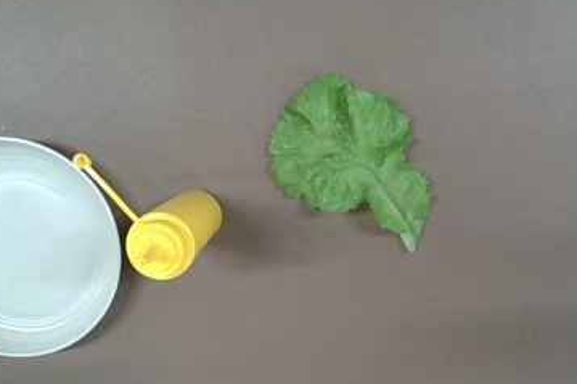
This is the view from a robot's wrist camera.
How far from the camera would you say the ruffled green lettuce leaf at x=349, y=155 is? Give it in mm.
538 millimetres.

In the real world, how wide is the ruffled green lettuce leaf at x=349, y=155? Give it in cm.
14.4 centimetres.

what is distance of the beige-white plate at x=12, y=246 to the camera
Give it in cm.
56.1 centimetres.

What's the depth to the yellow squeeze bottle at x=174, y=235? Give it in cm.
41.2 centimetres.

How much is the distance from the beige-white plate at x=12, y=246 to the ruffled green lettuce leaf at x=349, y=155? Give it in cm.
31.5 centimetres.

